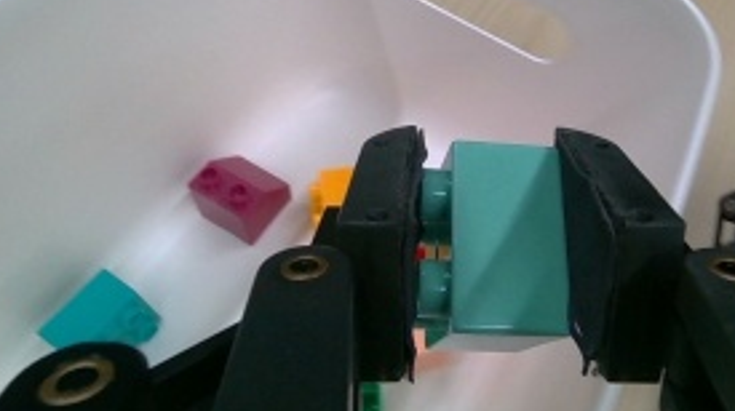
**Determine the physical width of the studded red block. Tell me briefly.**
Best guess: 0.040 meters.

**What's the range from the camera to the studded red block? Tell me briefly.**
It's roughly 0.258 meters from the lens.

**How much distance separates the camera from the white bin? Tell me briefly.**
Around 0.245 meters.

